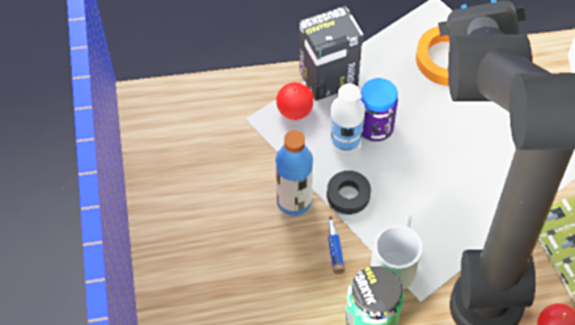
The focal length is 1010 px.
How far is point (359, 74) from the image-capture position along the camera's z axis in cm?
162.8

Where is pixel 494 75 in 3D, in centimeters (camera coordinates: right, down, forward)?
(23.3, -9.9, 112.7)

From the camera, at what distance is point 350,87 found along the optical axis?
1.491 meters

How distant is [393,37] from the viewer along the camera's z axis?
1.711 metres

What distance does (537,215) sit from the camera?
3.816 feet

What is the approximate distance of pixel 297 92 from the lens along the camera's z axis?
158.2 centimetres

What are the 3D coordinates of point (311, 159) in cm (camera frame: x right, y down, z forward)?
(3.3, -0.5, 143.7)

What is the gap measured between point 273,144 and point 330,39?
7.47 inches

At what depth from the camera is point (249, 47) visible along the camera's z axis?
2723 mm

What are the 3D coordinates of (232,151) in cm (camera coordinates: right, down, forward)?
(-8.5, -1.7, 159.3)

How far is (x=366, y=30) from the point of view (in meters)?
2.755

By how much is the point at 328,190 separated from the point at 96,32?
15.90 inches

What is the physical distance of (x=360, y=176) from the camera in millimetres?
1543

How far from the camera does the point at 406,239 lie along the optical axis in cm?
145.0
